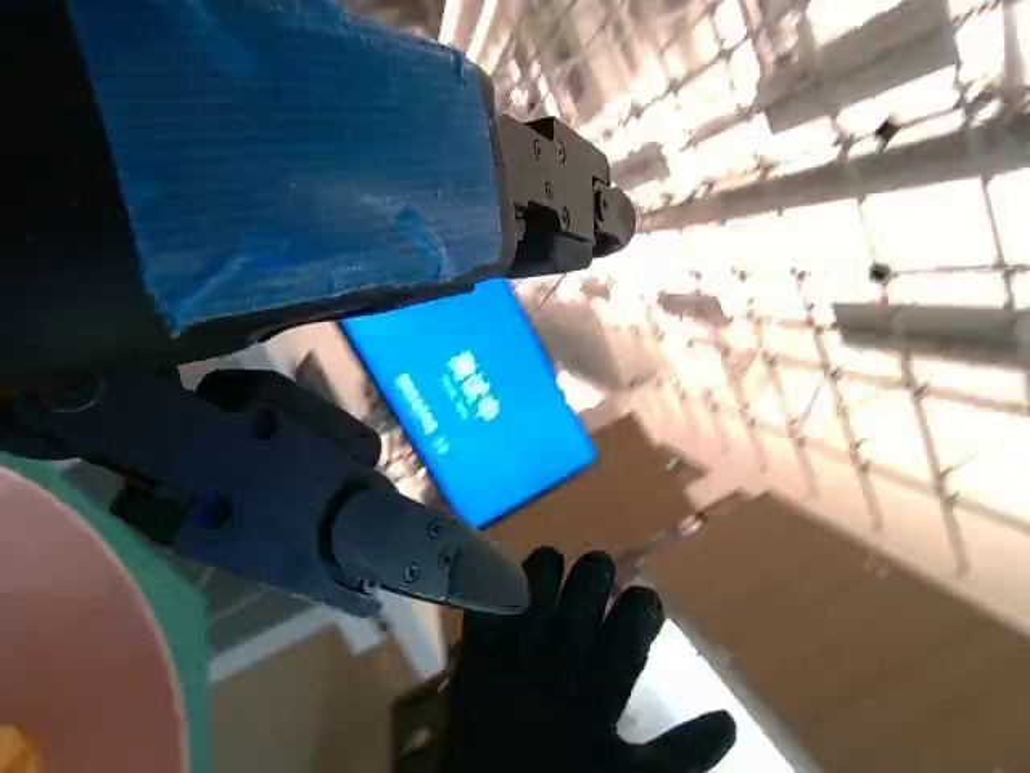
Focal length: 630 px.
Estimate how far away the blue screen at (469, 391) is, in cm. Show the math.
True span ≈ 33.2 cm
Edges: (403, 431), (543, 348)
Span in pixels = √((543 − 403)² + (431 − 348)²) = 163 px
Distance = focal length × true span / span in pixels = 630 × 33.2 / 163 = 128.3 cm
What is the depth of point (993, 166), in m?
2.15
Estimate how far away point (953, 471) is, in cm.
288.1
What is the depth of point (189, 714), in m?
0.46
